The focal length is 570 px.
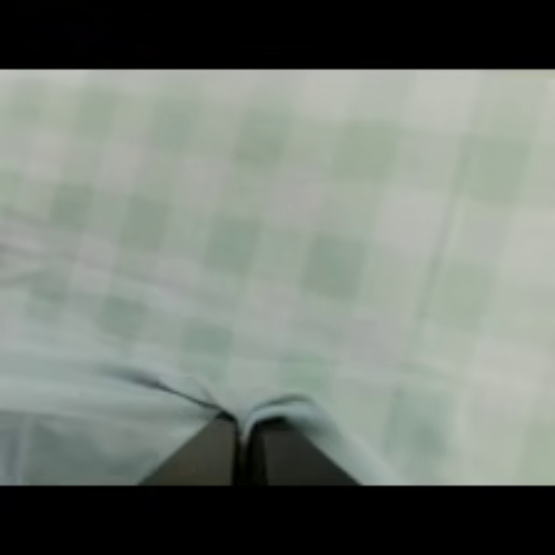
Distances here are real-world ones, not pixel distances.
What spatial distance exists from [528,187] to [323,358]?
0.165m

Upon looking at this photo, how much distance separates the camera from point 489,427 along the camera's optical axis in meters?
0.344

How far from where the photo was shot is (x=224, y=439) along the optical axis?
0.527 ft

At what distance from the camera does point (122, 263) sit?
46.5 centimetres

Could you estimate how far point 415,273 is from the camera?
0.367m

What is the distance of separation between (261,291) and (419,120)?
15.6 cm

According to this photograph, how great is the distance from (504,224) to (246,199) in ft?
0.579

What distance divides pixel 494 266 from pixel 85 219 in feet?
1.060

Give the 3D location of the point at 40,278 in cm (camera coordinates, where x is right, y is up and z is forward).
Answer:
(-17.6, 2.6, 49.9)

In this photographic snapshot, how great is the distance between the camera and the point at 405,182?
0.372 m

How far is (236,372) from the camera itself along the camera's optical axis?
415 mm

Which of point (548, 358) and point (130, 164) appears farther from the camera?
point (130, 164)

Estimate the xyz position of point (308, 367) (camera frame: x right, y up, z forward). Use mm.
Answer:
(47, -41, 393)

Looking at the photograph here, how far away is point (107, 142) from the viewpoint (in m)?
0.483

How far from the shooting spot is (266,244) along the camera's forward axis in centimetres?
41.2

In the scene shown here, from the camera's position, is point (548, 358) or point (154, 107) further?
point (154, 107)

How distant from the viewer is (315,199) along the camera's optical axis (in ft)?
1.301

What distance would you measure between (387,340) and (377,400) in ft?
0.130

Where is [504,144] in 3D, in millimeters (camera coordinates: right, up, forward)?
(162, 101, 351)

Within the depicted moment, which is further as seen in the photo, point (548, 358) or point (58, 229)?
point (58, 229)
